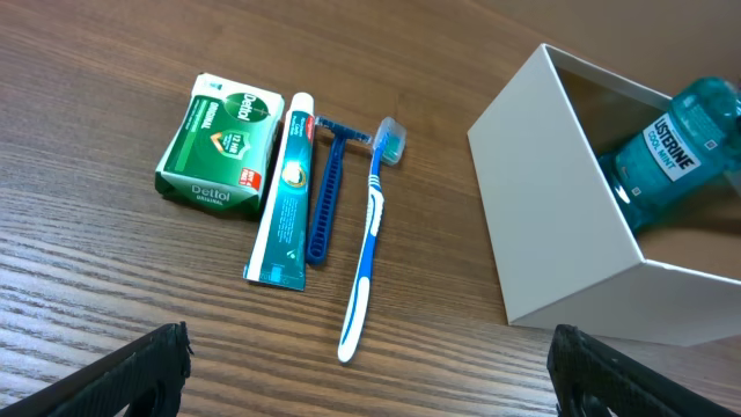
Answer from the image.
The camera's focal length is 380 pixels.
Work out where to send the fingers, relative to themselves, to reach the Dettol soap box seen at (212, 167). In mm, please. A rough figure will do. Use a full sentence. To land the fingertips on the Dettol soap box, translate the gripper 87 mm to the left, 3 mm up and 124 mm forward.
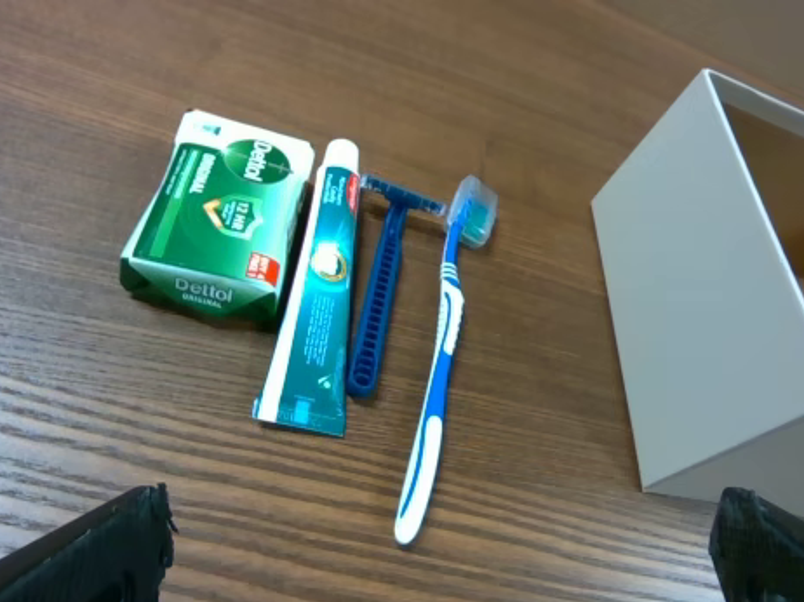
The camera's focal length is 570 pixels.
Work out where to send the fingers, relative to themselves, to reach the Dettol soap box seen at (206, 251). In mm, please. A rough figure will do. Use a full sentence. To land the fingertips on the Dettol soap box, translate the gripper 87 mm to the left, 3 mm up and 124 mm forward.
